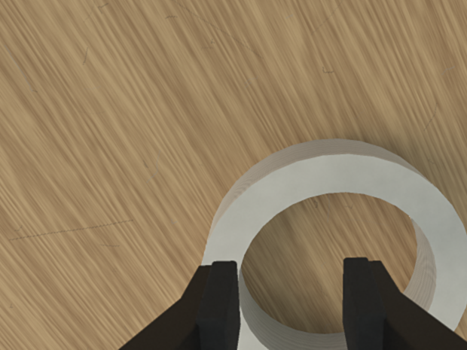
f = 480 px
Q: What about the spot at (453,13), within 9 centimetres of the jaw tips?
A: no
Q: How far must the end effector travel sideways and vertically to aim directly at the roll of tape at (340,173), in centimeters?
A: right 1.8, up 2.6
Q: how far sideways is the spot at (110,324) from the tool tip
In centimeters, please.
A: left 7.7
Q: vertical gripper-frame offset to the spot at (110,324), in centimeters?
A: down 4.8
